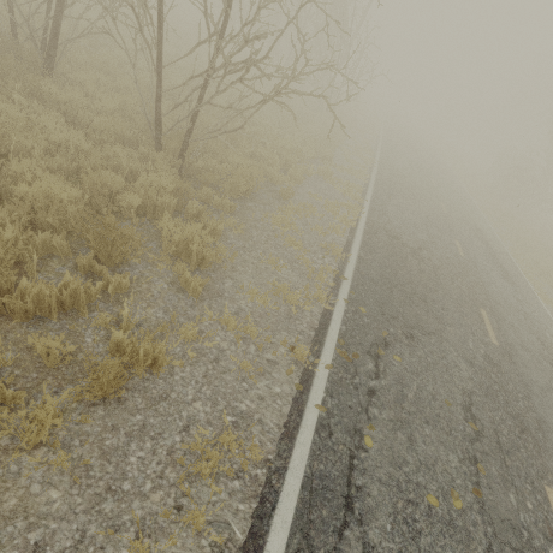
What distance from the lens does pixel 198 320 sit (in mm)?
5176

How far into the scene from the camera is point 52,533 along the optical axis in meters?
2.87

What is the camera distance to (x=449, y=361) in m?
6.64

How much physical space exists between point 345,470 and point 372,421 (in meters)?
0.89

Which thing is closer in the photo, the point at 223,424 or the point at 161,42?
the point at 223,424

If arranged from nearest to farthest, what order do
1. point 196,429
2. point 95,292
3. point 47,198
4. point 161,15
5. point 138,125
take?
point 196,429 < point 95,292 < point 47,198 < point 161,15 < point 138,125

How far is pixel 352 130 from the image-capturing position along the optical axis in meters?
24.0

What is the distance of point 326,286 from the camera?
23.8ft

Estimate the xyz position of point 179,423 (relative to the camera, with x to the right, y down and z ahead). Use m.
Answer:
(-0.95, 1.48, 3.92)

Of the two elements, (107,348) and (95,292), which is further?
(95,292)

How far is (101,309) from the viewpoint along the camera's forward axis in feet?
15.2

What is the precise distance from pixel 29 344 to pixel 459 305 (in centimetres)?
839

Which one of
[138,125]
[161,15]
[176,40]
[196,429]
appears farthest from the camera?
[176,40]

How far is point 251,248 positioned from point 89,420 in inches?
169

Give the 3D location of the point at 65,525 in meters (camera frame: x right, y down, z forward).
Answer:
(-1.53, 1.83, 2.93)

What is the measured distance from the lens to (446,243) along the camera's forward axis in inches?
499

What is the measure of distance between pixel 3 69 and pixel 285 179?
6.33 metres

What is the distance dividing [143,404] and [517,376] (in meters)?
7.08

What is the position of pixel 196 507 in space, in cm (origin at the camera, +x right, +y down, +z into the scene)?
(-65, 194, 325)

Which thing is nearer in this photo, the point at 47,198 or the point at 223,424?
the point at 223,424

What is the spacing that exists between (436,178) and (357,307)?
1976 cm

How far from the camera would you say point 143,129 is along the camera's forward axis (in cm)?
900
